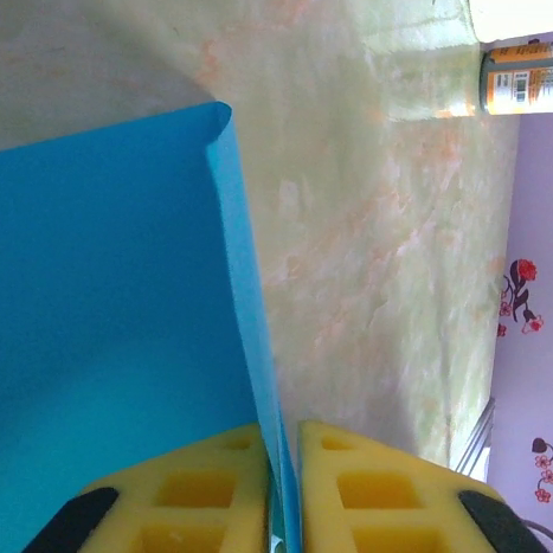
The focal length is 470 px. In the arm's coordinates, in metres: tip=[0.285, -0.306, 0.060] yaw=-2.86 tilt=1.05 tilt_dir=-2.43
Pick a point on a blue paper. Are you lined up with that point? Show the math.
Blue paper: at (84, 339)
Going straight down, the gripper lands at: (152, 373)
Offset right in the picture ≈ -0.017 m
Offset up in the picture ≈ 0.012 m
Picture right, in the arm's axes = (cos(yaw), sin(yaw)) = (cos(-2.86), sin(-2.86)) = (-0.961, -0.278)
Picture up, in the arm's axes = (-sin(yaw), cos(yaw)) = (0.278, -0.961)
Move = offset right × picture right + offset up × picture up = -0.017 × (-0.961, -0.278) + 0.012 × (0.278, -0.961) = (0.020, -0.007) m
Goal = tip + move = (0.285, -0.306) + (0.020, -0.007) = (0.305, -0.313) m
Distance to move = √(0.020² + (-0.007)²) = 0.021 m
Lined up (within 0.02 m)? 0.021 ≥ 0.02, so no
